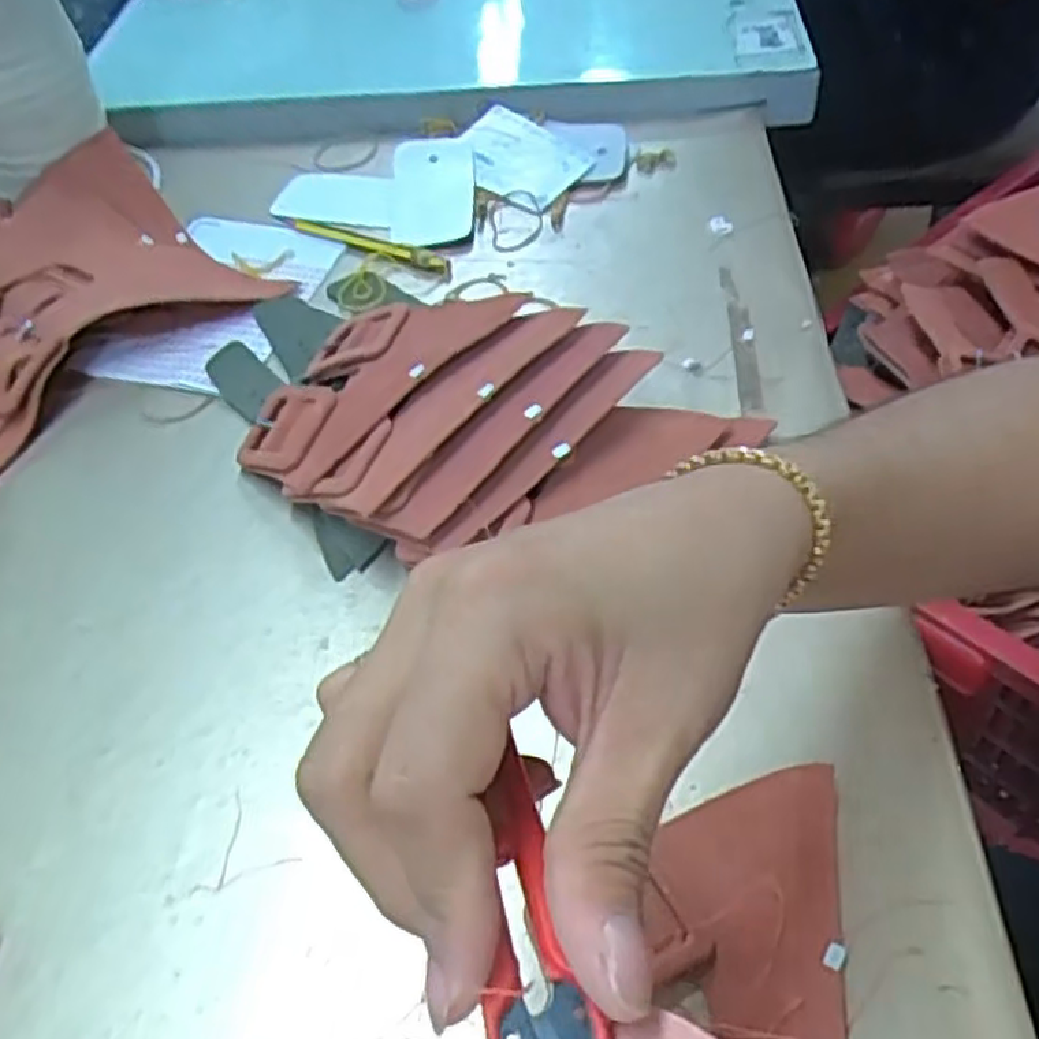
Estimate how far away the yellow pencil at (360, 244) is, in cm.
59.7
